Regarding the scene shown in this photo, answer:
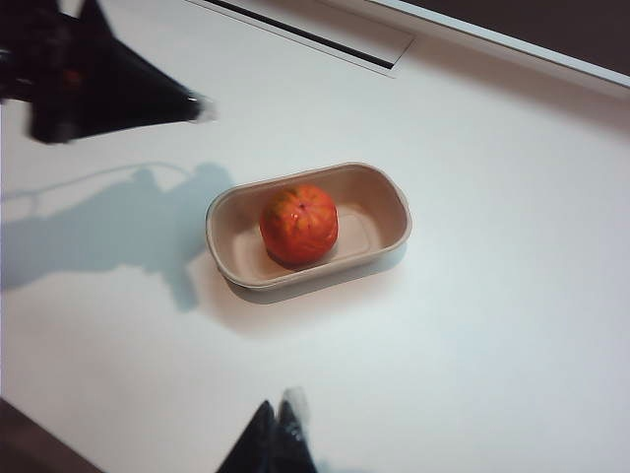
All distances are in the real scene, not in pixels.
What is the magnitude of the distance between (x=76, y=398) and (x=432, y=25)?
2.212 feet

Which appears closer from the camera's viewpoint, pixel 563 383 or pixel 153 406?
pixel 153 406

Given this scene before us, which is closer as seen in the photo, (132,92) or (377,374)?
(132,92)

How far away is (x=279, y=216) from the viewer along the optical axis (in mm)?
395

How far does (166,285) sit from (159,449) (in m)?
0.145

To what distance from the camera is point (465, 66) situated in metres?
0.639

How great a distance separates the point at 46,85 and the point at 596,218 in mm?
522

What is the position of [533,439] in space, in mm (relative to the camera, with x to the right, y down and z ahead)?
(173, 167, 366)

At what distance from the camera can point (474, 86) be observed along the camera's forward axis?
0.616 meters

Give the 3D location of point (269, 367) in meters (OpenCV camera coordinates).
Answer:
(-0.045, 0.115, 0.390)

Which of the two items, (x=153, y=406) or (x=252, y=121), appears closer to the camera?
(x=153, y=406)

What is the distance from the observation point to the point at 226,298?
424 millimetres

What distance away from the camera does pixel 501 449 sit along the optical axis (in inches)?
14.19

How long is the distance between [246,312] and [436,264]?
0.195m

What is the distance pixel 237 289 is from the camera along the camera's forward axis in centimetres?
43.0

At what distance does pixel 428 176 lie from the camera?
52.0 centimetres

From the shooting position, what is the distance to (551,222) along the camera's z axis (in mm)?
492

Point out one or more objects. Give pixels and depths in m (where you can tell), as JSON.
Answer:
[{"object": "orange", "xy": [297, 224], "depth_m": 0.393}, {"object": "lunchbox", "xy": [386, 239]}]
